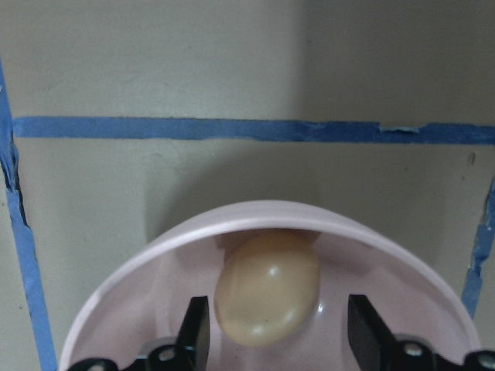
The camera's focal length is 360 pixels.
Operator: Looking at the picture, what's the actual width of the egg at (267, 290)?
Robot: Around 4.6 cm
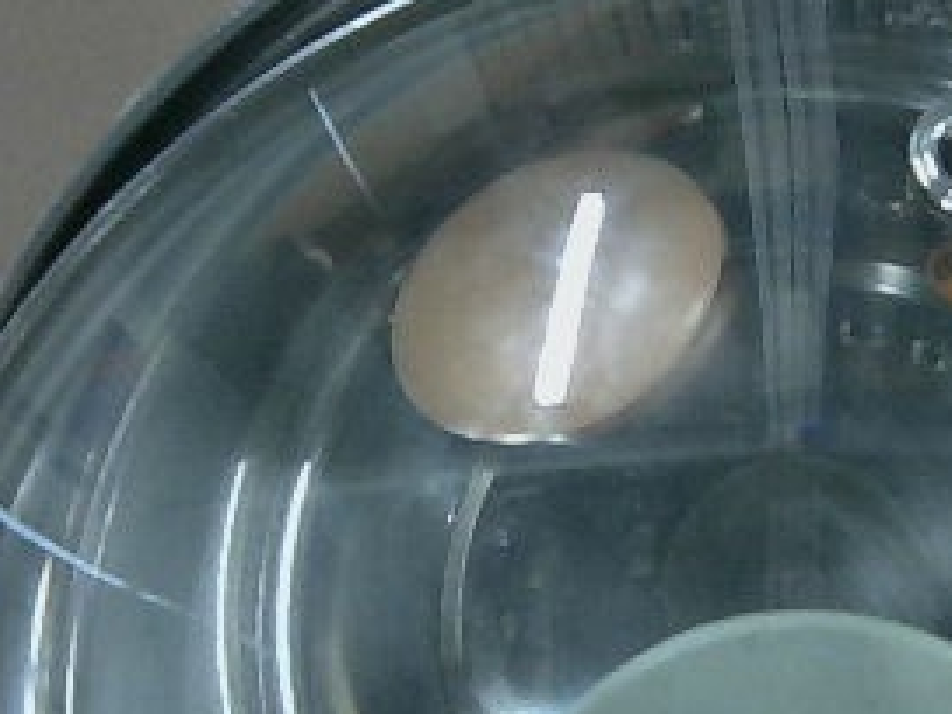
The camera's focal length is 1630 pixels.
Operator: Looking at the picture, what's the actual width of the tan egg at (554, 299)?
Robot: Around 5.9 cm
